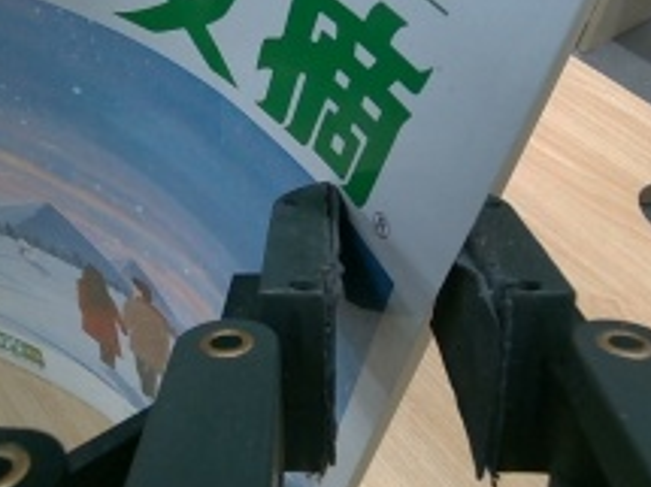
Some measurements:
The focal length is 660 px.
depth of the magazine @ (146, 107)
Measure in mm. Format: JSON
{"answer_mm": 143}
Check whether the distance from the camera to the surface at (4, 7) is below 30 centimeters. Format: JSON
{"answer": true}
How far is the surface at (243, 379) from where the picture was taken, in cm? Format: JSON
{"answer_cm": 6.5}
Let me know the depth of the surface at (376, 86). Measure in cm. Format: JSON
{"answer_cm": 8.8}
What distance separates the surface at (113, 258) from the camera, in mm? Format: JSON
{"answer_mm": 186}
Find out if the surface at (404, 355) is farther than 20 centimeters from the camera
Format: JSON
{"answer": false}
